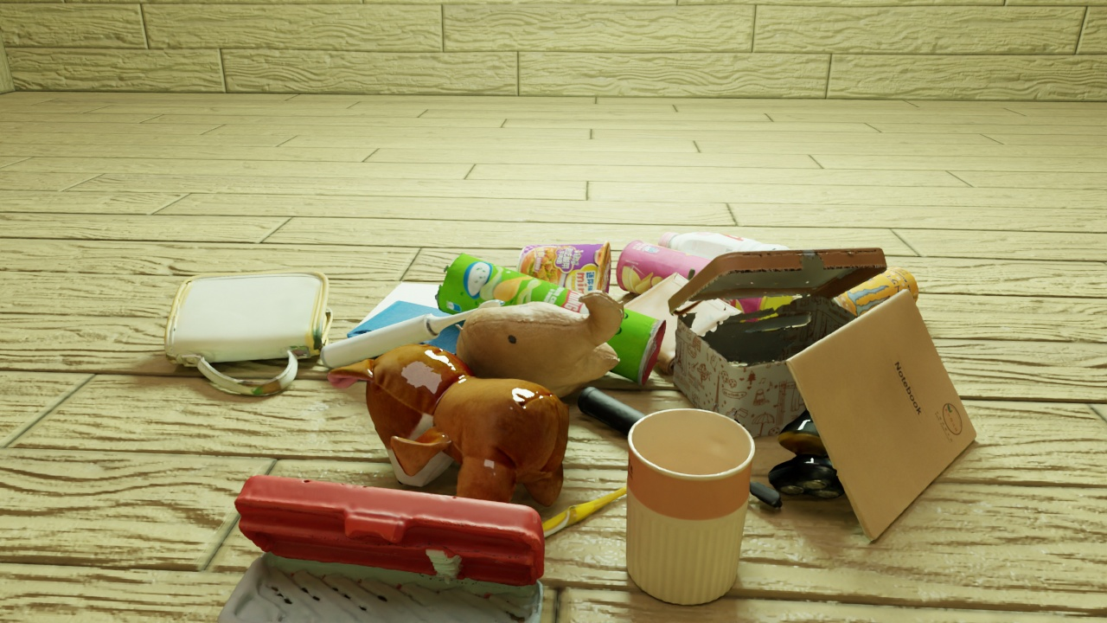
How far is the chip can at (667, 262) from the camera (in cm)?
96.7
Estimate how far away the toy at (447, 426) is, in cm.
63.5
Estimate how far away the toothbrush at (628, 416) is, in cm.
68.4
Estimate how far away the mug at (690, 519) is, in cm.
55.2
